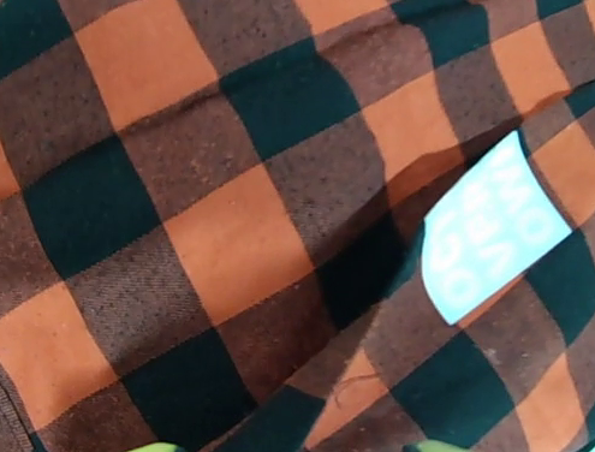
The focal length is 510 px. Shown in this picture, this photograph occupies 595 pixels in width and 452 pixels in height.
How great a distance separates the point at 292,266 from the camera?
0.559 feet

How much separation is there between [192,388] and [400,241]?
0.092 m

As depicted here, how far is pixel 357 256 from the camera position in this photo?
18.1 centimetres

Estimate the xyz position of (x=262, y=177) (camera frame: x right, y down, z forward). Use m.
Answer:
(-0.012, -0.016, 0.167)

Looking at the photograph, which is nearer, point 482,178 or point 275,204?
point 275,204

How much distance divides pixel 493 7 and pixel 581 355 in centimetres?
16.3

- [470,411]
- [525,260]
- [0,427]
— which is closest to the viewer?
[0,427]

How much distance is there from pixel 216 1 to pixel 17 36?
2.87 inches

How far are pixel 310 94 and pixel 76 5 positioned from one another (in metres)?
0.090

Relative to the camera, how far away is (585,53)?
221 millimetres

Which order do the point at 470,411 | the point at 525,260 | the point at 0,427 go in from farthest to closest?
the point at 525,260
the point at 470,411
the point at 0,427

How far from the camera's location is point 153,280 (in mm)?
158

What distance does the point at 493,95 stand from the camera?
0.665 ft

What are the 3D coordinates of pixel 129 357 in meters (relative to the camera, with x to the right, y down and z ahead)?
(-0.056, 0.044, 0.158)

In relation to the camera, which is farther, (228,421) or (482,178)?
(482,178)

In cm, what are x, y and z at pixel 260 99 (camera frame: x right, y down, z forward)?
(-1.3, -4.3, 17.0)

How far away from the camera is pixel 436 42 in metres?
0.188

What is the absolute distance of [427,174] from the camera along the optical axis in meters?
0.191

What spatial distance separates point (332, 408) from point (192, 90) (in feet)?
0.392

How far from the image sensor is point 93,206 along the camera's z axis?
15.2cm

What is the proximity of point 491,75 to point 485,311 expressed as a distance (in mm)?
101

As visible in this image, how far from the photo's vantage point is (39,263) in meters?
0.149
